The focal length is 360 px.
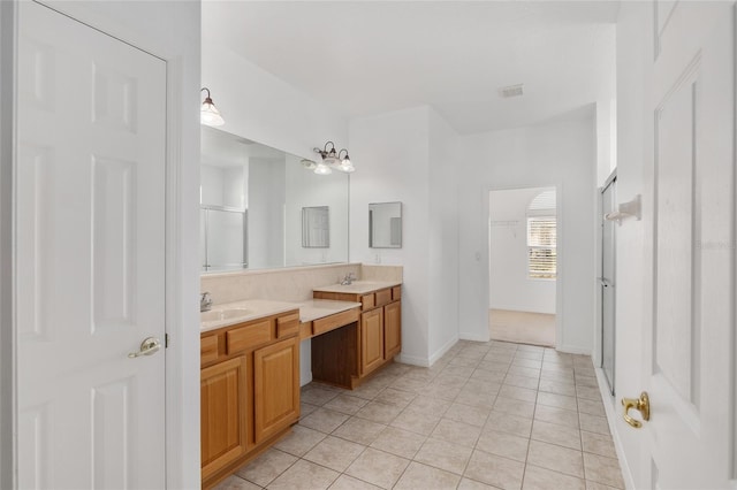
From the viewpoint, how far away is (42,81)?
1.12m

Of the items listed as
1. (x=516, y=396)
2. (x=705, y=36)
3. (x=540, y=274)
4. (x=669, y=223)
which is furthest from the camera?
(x=540, y=274)

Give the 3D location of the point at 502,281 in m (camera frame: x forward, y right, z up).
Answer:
(7.05, 2.64, -0.71)

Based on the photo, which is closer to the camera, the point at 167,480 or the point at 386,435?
the point at 167,480

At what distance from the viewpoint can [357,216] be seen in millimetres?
4207

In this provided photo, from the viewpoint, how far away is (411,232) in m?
3.94

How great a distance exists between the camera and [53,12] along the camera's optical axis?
1.14 m

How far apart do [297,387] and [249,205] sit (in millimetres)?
1459

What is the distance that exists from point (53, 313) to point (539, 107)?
4.26 metres

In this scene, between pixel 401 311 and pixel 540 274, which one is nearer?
pixel 401 311

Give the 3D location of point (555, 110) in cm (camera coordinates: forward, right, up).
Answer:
(394, 206, 147)

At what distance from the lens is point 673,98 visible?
2.34ft

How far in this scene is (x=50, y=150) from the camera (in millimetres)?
1138

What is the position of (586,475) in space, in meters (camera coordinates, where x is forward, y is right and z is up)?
(2.04, 1.24, -1.31)

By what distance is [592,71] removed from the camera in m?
3.01

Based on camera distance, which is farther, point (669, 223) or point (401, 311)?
point (401, 311)

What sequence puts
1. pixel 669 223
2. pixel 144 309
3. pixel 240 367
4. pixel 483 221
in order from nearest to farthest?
1. pixel 669 223
2. pixel 144 309
3. pixel 240 367
4. pixel 483 221

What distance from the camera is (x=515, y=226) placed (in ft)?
22.9

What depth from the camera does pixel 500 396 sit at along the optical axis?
3098mm

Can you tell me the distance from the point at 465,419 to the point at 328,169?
2.68 m

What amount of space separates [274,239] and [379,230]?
52.8 inches

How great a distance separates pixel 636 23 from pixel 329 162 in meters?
2.62

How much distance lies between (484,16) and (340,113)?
2043mm
